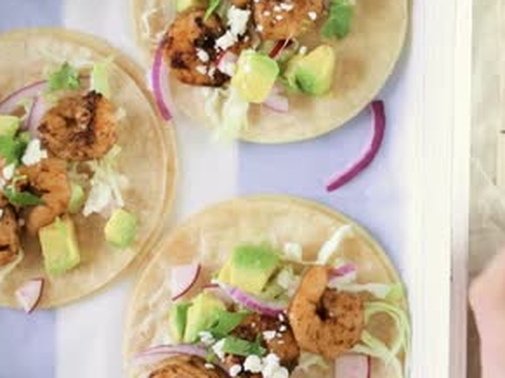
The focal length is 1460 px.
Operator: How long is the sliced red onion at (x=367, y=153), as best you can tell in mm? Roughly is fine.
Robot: 53 mm
